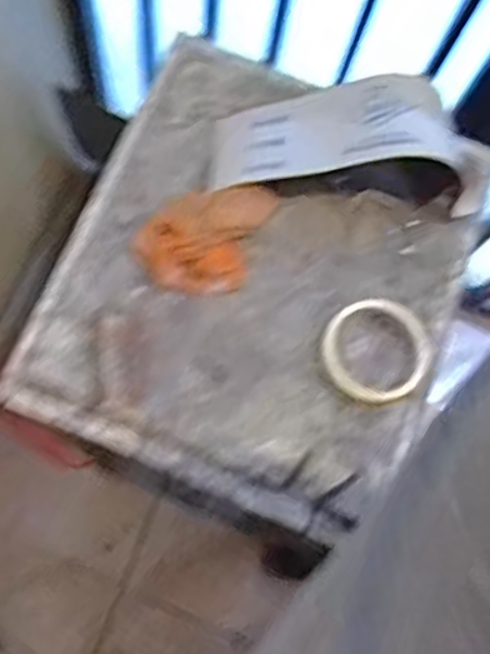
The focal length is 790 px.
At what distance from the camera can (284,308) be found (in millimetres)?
798

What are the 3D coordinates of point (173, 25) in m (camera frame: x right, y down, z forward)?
(-0.103, -0.434, 1.087)

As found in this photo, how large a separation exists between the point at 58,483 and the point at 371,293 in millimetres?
928

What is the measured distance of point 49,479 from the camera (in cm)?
152.1

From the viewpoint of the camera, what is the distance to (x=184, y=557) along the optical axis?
1568 mm

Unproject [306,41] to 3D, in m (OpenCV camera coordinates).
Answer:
(0.084, -0.388, 1.037)

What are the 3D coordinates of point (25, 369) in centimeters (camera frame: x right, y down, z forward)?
(-21.3, 4.0, 76.0)

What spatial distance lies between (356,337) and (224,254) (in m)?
0.153

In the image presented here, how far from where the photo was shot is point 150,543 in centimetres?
156.1

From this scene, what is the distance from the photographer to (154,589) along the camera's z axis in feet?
5.111

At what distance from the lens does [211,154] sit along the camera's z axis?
818 mm

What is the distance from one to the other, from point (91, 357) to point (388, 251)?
12.68 inches

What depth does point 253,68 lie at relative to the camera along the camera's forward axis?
2.890 ft

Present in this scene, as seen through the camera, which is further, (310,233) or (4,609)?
(4,609)

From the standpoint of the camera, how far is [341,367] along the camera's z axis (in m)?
0.768

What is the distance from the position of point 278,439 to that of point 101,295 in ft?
0.721

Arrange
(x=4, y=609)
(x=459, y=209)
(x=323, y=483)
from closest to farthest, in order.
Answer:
(x=323, y=483)
(x=459, y=209)
(x=4, y=609)

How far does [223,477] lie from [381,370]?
0.184 m

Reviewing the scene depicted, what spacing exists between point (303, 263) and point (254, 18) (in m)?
0.415

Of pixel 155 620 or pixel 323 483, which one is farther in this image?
pixel 155 620

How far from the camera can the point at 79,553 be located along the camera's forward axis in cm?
155.3

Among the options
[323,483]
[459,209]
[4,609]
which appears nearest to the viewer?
[323,483]
